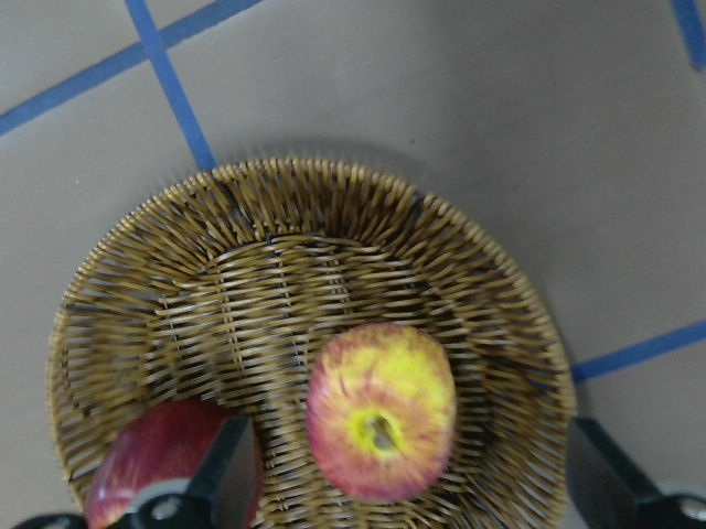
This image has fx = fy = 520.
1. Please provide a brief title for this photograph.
Two Apples in a Wicker Basket
2. From the surface at x=484, y=166, how far is the wicker basket at pixel x=167, y=276 in cm?
17.0
3. Is it the wicker basket at pixel x=167, y=276 or the yellow-streaked apple at pixel x=381, y=410 that's farther from the camera?
wicker basket
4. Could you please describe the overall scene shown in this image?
A round, brown woven basket rests on a grey surface marked with strips of blue tape. Inside it are a red and yellow apple and a darker red fruit, the latter partly hidden by a gripper finger. Dark gripper fingers are visible along the lower edge of the view.
5. If I'm looking through this camera, how far away is the surface at x=654, y=21 in cm?
23.1
6. Report the depth value at the surface at x=152, y=112. In cm, please.
26.8
